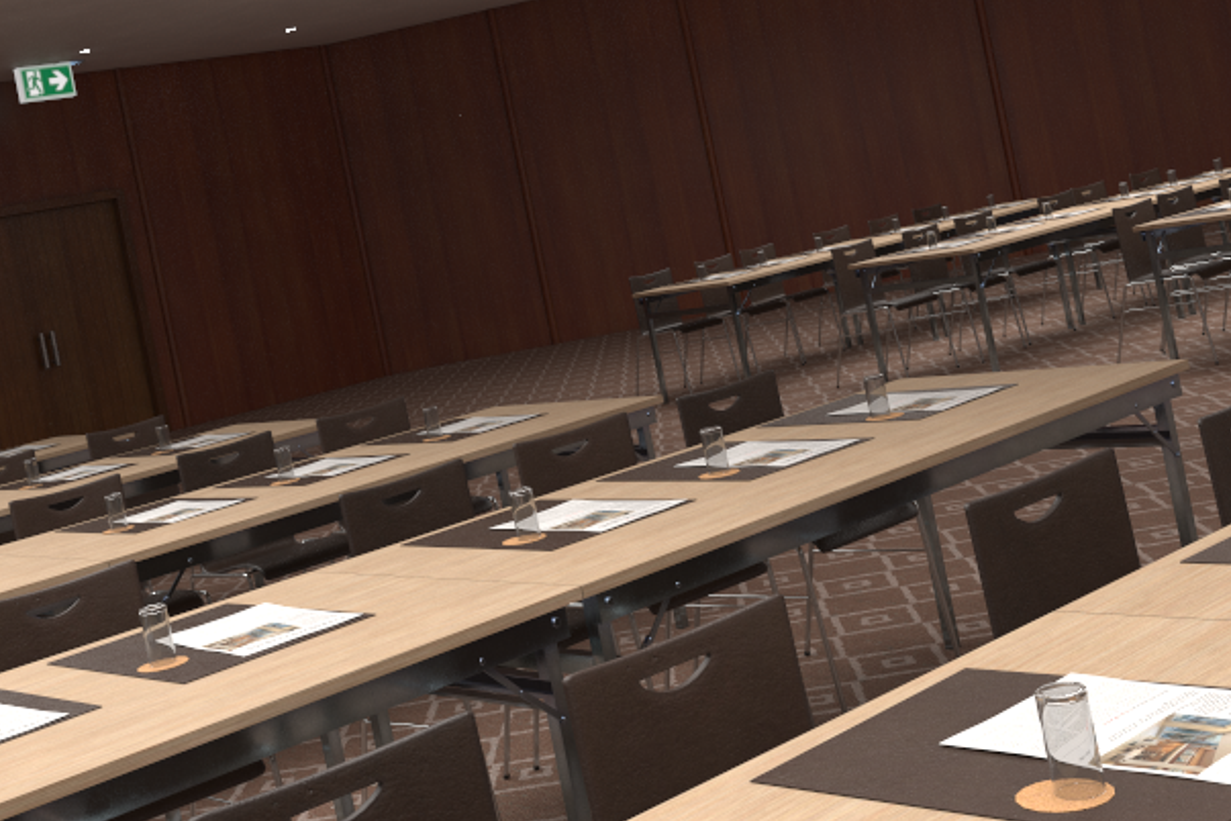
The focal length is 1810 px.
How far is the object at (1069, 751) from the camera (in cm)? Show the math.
Opposite edges: (1054, 681), (1087, 807)
Actual span ~ 14.1 cm
Span in the image = sqrt((1087 - 1054)**2 + (807 - 681)**2) = 130 px
Distance from the camera = focal length * actual span / span in the image = 1810 * 14.1 / 130 = 196.3 cm
